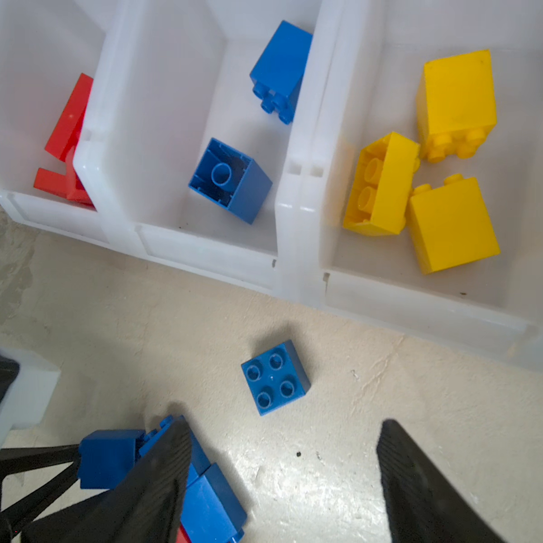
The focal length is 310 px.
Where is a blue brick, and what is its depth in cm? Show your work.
Location: (231, 179)
Edges: (199, 163), (265, 198)
Apparent size = √((265 − 199)² + (198 − 163)²) = 75 px
Actual size ≈ 4.7 cm
Distance = focal length × actual size ÷ apparent size = 310 × 4.7 ÷ 75 = 19.4 cm
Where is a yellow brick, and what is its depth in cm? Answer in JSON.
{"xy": [457, 117], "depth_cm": 16.1}
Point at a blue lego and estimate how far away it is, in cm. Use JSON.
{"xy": [276, 376], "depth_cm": 19.0}
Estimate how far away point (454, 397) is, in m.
0.180
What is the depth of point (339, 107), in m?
0.132
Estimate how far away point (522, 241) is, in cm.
17.3
